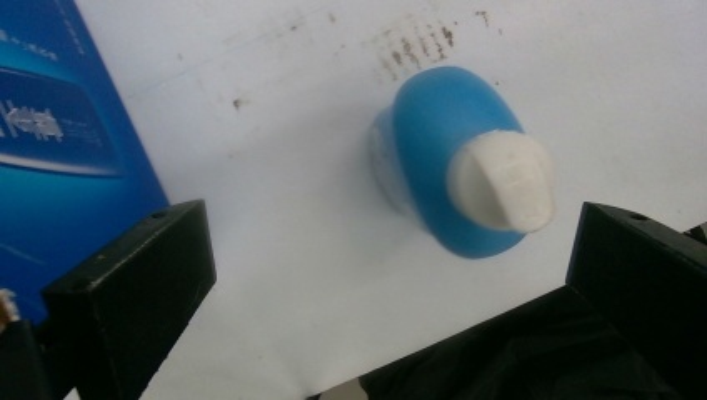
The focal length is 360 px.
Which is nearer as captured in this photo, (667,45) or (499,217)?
(499,217)

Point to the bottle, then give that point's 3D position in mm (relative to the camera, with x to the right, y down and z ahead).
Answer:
(456, 179), at (34, -7, 120)

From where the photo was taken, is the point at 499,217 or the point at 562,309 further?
the point at 562,309

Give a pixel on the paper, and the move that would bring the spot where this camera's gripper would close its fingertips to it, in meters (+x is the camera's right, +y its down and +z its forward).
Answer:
(275, 249), offset (-0.075, 0.034, 0.193)

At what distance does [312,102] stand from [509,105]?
16.4 centimetres

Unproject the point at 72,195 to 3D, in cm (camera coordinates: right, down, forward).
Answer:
(-15.5, -0.3, 19.8)

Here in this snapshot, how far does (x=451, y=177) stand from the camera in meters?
0.12

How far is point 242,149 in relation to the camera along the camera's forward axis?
0.974 ft

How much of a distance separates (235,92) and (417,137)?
0.20m

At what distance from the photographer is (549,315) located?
15.07 inches

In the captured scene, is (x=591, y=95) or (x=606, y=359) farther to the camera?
(x=606, y=359)

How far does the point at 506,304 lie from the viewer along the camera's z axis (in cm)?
31.8

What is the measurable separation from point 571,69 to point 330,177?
220 mm

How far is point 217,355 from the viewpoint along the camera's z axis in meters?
0.31

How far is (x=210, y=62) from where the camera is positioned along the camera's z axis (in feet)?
0.95

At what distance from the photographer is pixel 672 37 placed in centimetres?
30.1

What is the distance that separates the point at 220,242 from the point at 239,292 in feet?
0.15

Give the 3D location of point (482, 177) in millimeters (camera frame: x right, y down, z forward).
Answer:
(40, -7, 112)

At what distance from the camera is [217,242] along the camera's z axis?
304mm
